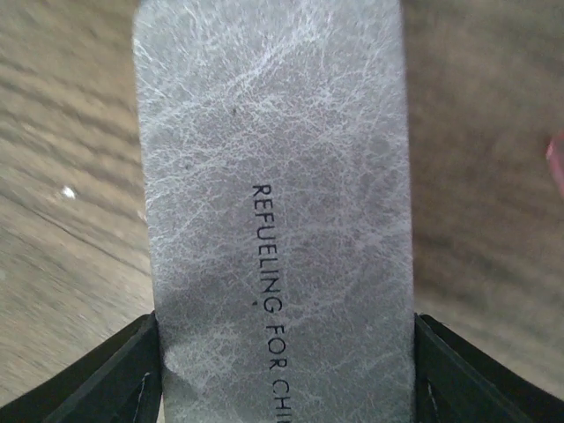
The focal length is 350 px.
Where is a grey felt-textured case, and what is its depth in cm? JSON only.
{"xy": [273, 123], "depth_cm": 8.5}
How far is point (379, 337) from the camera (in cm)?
8.3
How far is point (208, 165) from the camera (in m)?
0.087
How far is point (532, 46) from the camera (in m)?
0.103
